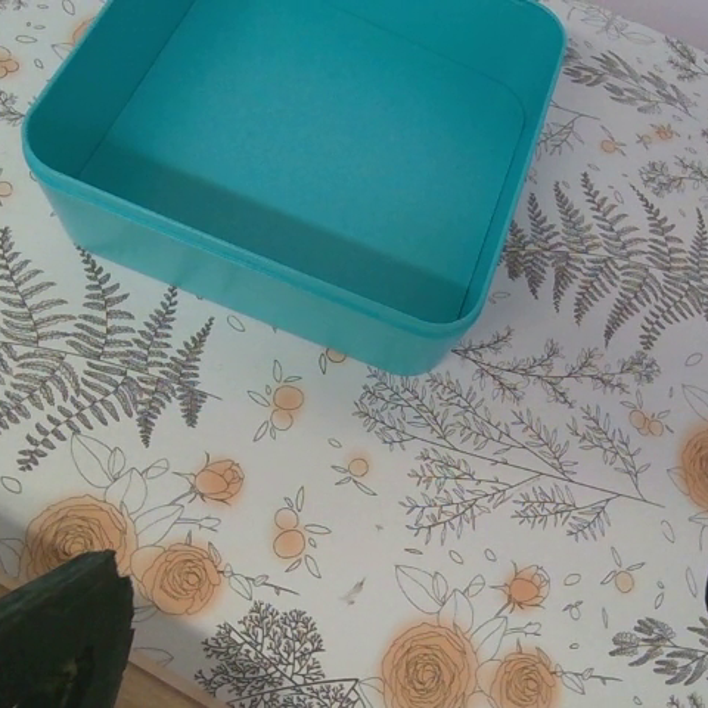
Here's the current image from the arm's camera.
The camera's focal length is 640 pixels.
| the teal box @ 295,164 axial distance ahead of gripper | 25 cm |
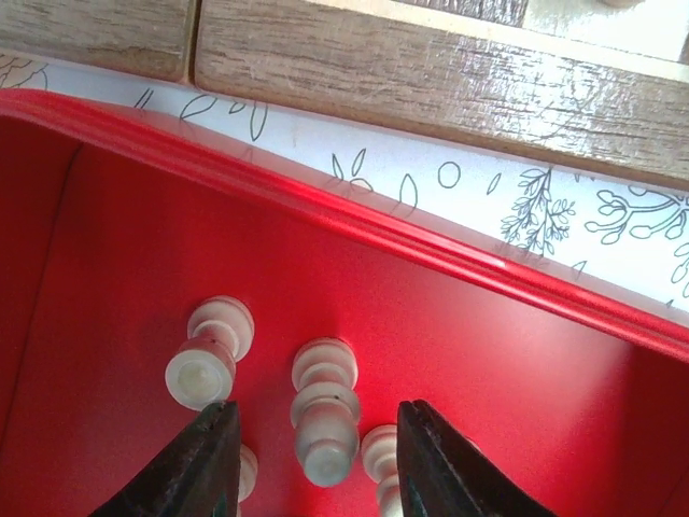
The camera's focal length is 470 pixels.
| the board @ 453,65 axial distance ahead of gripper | 2 cm |
